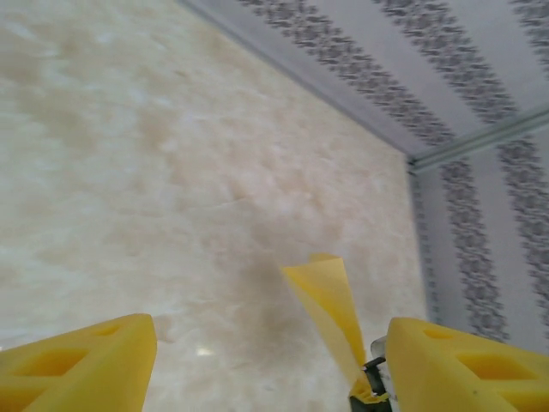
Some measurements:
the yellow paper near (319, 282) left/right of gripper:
right
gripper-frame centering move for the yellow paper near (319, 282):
4.7cm to the right and 13.6cm down
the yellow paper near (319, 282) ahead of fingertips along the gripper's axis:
19.4cm
